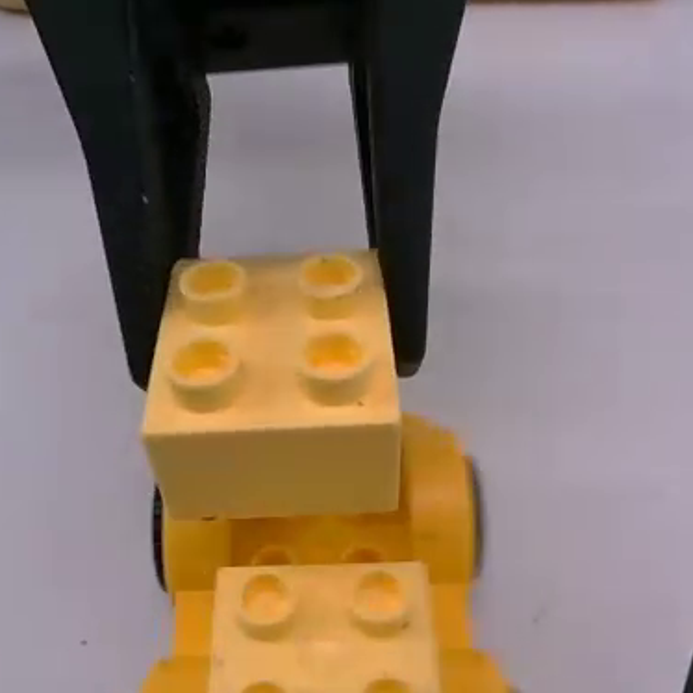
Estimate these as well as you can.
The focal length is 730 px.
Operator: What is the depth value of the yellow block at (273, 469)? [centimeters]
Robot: 9cm.
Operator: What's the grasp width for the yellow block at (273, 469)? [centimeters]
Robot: 3cm.
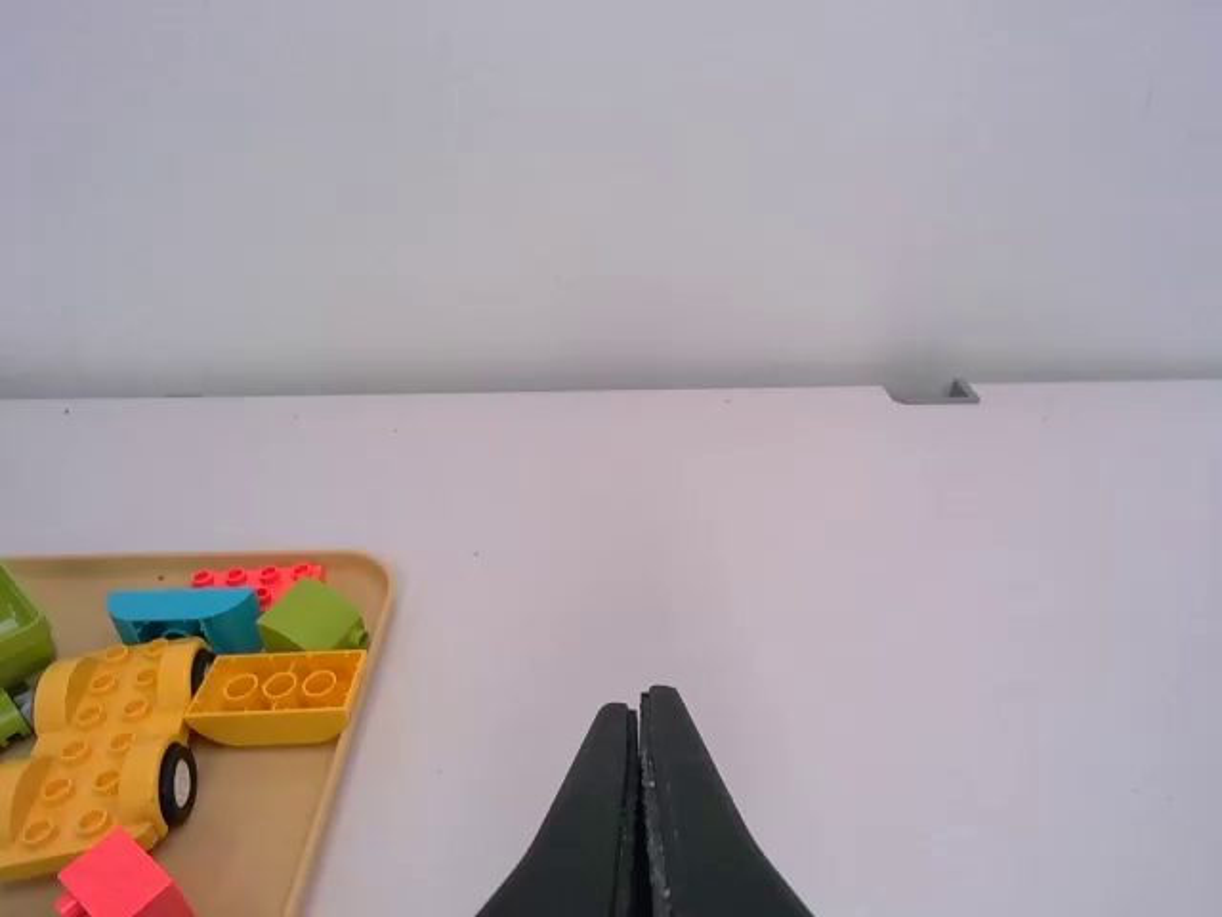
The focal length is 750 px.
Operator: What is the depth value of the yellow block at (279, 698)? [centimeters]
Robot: 30cm.
